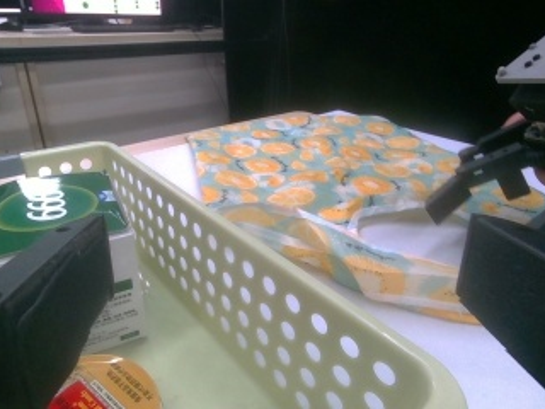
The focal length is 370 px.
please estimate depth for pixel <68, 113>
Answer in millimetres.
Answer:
1387 millimetres
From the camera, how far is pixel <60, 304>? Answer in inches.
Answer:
2.8 inches
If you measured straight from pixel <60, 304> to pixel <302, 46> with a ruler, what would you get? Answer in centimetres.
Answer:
148.3 centimetres
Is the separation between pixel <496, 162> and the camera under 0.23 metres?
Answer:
No
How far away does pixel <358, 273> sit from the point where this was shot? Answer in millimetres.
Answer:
264 millimetres
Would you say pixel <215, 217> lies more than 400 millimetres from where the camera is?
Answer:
No
